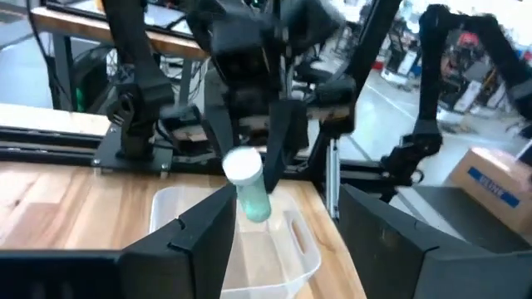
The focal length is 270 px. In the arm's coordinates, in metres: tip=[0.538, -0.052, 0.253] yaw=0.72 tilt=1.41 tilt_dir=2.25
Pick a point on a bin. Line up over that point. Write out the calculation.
Bin: pixel (303, 257)
Spot straight below the gripper: below the image
Gap right in the image ≈ 0.087 m
Gap up in the image ≈ 0.155 m
Image right, in the arm's axes = (cos(yaw), sin(yaw)) = (cos(0.72), sin(0.72)) = (0.752, 0.659)
Image up, in the arm's axes = (-sin(yaw), cos(yaw)) = (-0.659, 0.752)
Move = gap right × image right + gap up × image up = 0.087 × (0.752, 0.659) + 0.155 × (-0.659, 0.752) = (-0.037, 0.174) m
Goal = tip + move = (0.538, -0.052) + (-0.037, 0.174) = (0.501, 0.122) m
Distance to move = √((-0.037)² + 0.174²) = 0.178 m
Lined up before the move (within 0.02 m)? 0.178 ≥ 0.02, so no
